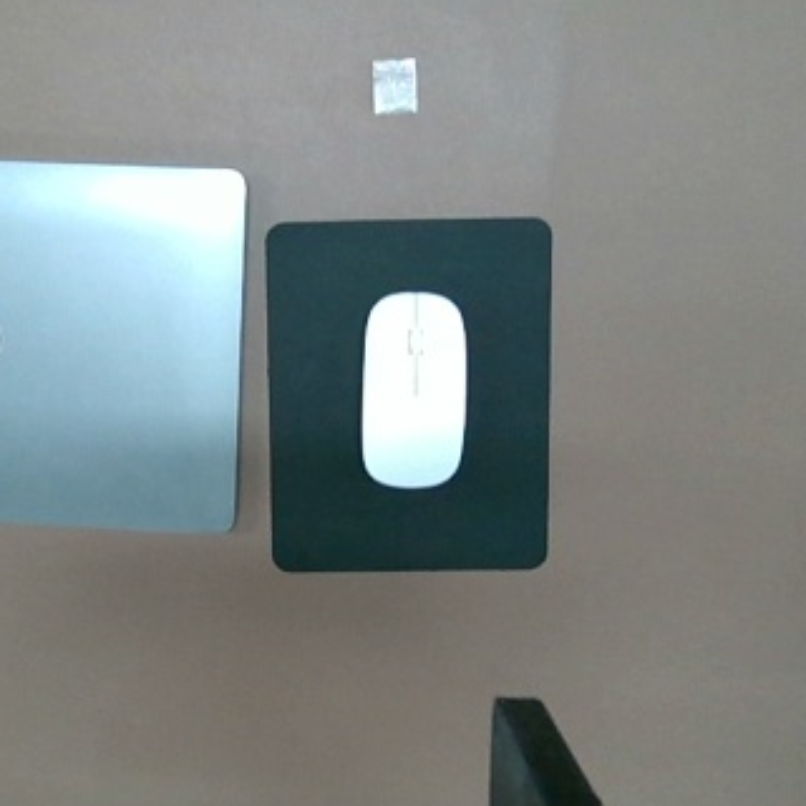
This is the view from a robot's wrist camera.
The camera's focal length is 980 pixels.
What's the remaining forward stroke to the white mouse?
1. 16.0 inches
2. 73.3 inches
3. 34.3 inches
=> 1. 16.0 inches
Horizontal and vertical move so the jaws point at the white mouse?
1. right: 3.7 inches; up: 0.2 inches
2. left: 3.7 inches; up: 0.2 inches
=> 1. right: 3.7 inches; up: 0.2 inches
